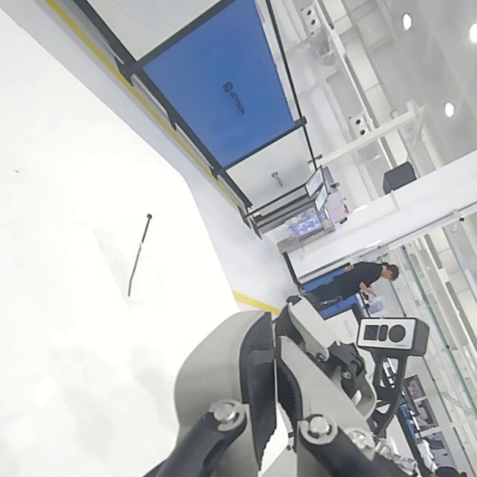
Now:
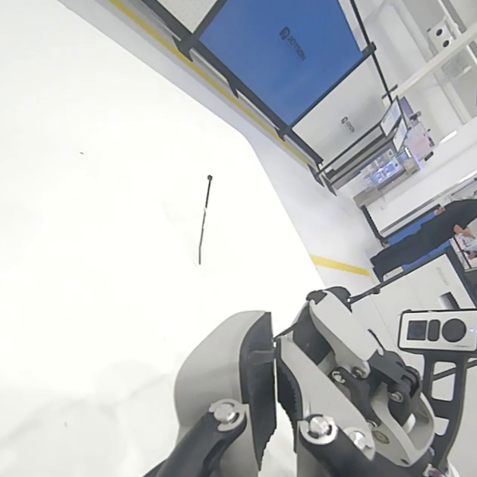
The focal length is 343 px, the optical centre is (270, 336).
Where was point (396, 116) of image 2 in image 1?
[319, 182]
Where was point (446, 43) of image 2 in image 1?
[362, 132]
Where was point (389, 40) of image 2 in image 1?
[317, 117]
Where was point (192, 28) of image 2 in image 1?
[137, 56]
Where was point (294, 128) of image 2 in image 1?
[227, 171]
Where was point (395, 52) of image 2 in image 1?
[322, 128]
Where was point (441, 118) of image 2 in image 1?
[355, 191]
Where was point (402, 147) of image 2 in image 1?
[322, 208]
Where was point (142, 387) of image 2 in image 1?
[56, 420]
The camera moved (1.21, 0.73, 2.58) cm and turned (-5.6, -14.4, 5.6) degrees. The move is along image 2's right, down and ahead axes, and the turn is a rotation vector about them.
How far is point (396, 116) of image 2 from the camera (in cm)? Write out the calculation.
Same point in image 1: (319, 182)
Lens distortion: small
Without the rotation = (319, 182) rotated by (5.6, 14.4, -5.6) degrees = (398, 118)
Parallax in x = 398 - 396 = 2 px, too small to triangulate
Depth ≈ 328.5 cm
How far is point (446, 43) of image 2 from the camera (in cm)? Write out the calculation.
Same point in image 1: (362, 132)
Lens distortion: too large to triangulate
Depth ≈ 367.7 cm
